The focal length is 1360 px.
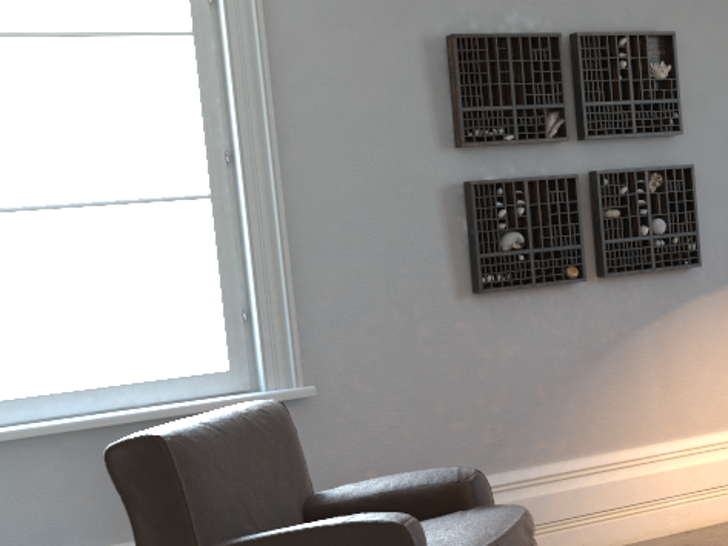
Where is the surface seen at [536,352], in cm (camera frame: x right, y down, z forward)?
(65, 30, 513)

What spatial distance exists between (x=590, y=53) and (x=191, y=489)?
8.71 feet

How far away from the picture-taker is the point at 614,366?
5.26m

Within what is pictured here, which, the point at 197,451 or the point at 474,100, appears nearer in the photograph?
the point at 197,451

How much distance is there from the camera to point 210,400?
4.57 metres

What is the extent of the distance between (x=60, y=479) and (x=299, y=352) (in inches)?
34.5

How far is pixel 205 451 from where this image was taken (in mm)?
3440

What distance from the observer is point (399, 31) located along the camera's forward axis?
16.3 ft

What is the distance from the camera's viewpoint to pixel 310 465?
476cm

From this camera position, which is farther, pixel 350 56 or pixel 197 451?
pixel 350 56

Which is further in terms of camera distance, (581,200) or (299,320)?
(581,200)

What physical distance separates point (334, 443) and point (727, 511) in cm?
170

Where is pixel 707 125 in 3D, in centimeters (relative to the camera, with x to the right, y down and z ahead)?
(141, -61, 550)

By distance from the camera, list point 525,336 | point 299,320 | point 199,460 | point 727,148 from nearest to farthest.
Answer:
point 199,460 → point 299,320 → point 525,336 → point 727,148

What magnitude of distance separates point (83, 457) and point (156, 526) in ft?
3.94

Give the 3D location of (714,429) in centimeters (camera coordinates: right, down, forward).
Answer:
(142, 64, 543)

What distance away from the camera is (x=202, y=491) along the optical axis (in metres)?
3.37

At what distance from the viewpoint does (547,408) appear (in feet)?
16.8

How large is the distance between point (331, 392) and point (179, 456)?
4.89ft

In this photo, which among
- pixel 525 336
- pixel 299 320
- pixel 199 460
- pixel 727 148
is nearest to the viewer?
pixel 199 460

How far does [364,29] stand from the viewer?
493 centimetres

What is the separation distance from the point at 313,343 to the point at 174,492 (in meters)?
1.52

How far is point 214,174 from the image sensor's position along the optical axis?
472cm
